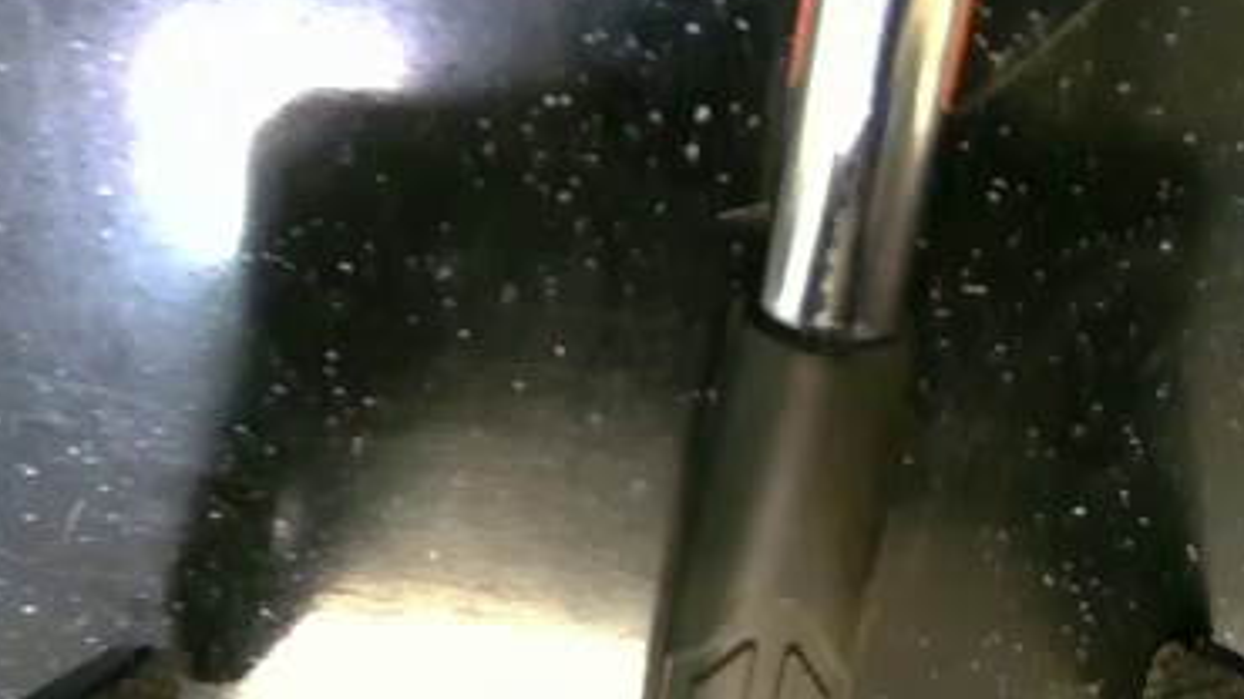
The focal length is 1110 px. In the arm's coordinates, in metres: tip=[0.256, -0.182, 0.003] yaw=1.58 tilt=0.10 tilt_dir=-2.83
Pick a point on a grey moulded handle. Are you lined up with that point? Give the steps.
Grey moulded handle: at (774, 589)
Where the gripper would land: (670, 664)
Error right in the picture ≈ 0.008 m
Error up in the picture ≈ 0.012 m
Picture right, in the arm's axes = (cos(yaw), sin(yaw)) = (cos(1.58), sin(1.58)) = (-0.009, 1.000)
Picture up, in the arm's axes = (-sin(yaw), cos(yaw)) = (-1.000, -0.009)
Move = error right · picture right + error up · picture up = 0.008 · (-0.009, 1.000) + 0.012 · (-1.000, -0.009) = (-0.012, 0.008) m
New position = tip + move = (0.256, -0.182) + (-0.012, 0.008) = (0.244, -0.174) m
Distance to move = √((-0.012)² + 0.008²) = 0.014 m
Lined up (within 0.02 m)? 0.014 < 0.02, so yes
